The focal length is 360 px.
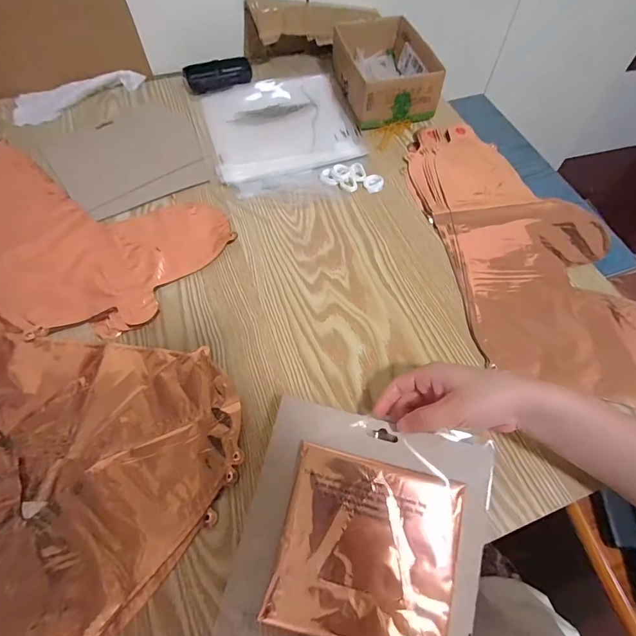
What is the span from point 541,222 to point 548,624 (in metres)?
0.45

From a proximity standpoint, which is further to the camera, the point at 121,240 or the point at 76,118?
the point at 76,118

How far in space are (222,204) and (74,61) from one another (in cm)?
42.9

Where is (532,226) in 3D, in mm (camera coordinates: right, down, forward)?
(271, -115, 451)

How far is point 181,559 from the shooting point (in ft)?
1.01

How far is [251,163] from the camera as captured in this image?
1.745 ft

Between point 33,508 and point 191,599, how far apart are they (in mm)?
164

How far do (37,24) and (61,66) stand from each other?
0.199 ft

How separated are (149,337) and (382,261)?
0.28 m

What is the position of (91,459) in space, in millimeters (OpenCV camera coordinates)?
(-209, 131, 345)

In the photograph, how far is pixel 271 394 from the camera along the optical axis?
0.37 metres

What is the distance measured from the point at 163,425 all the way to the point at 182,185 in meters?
0.34

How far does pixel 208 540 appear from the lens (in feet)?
1.03

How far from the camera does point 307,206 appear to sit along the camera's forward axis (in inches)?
19.56

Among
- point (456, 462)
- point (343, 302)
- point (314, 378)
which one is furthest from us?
point (343, 302)

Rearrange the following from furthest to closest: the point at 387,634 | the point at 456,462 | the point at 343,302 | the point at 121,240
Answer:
the point at 121,240, the point at 343,302, the point at 456,462, the point at 387,634

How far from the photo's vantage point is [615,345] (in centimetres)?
39.1

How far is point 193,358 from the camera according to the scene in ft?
1.25

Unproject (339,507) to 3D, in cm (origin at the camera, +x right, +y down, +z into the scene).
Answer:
(1.8, 15.6, 30.2)

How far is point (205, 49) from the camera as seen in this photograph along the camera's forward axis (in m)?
0.66

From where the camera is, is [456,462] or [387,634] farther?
[456,462]

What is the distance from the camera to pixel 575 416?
0.28 metres

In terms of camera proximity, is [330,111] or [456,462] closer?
[456,462]
